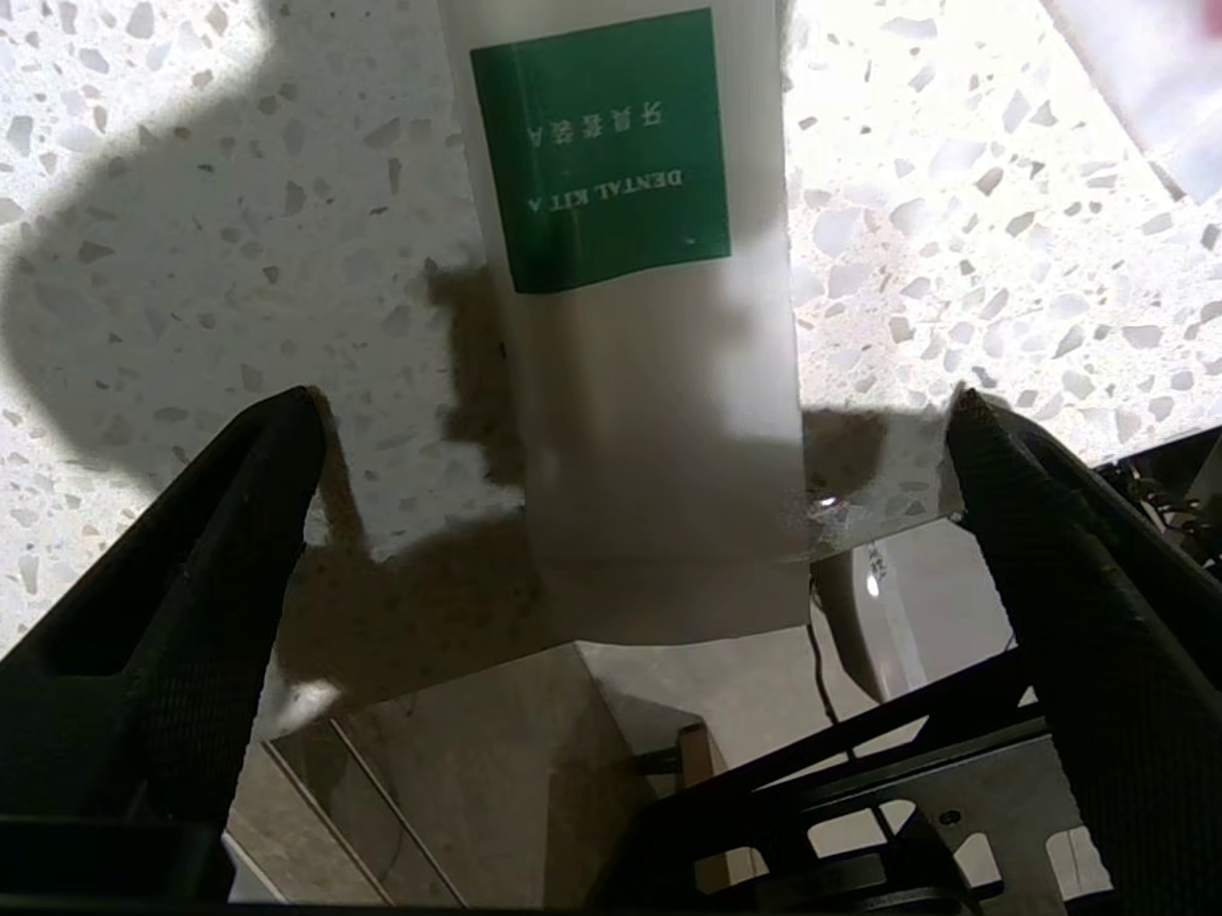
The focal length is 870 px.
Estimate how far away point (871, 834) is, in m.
0.264
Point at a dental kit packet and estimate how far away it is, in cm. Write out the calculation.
Location: (635, 309)
Endpoints: (503, 313), (790, 297)
Apparent span = √((790 - 503)² + (313 - 297)²) = 287 px
Physical span ≈ 3.8 cm
Distance from the camera = focal length × physical span / apparent span = 870 × 3.8 / 287 = 11.5 cm
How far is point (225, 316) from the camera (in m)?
0.121
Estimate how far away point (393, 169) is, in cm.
11.2
